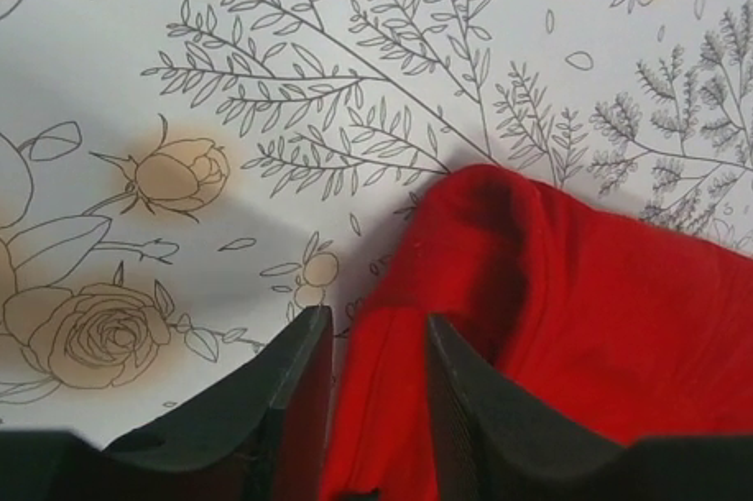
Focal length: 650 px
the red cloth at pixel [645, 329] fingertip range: 14.0 centimeters
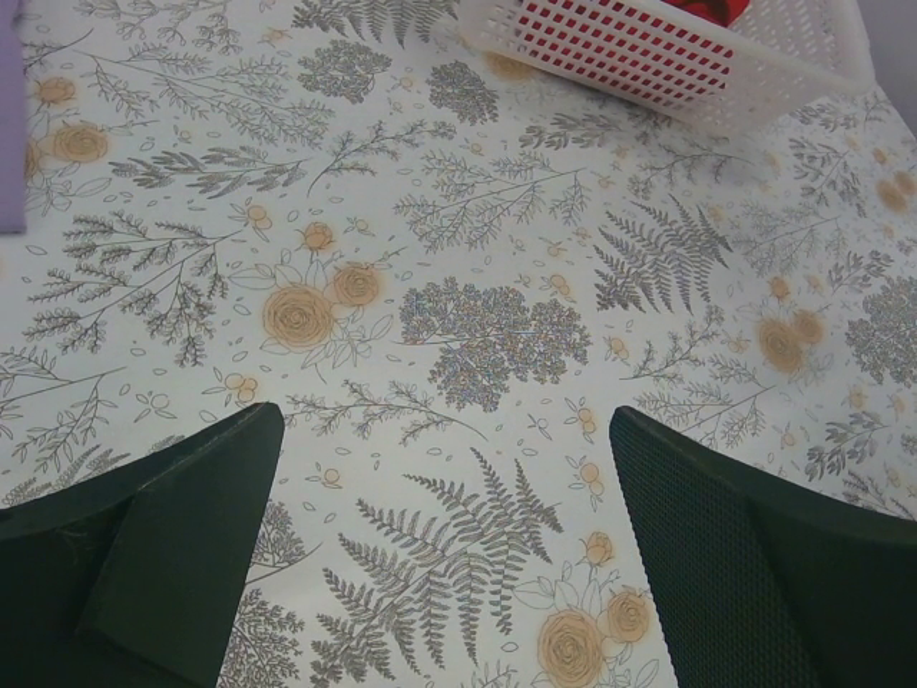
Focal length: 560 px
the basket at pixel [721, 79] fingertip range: 43.0 centimeters
